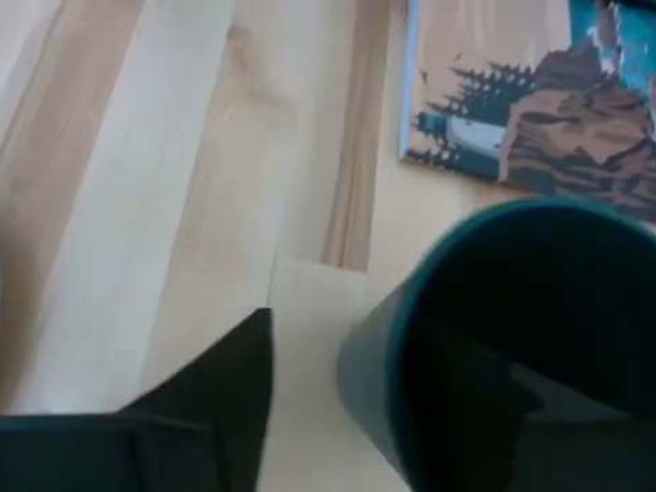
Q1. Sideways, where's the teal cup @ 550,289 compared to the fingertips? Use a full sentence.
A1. Taken left-right from the claw, the teal cup @ 550,289 is located 6.6 cm to the right.

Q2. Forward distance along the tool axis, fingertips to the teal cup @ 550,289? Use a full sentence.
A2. Along where the gripper points, the separation between its tips and the teal cup @ 550,289 is 2.2 cm.

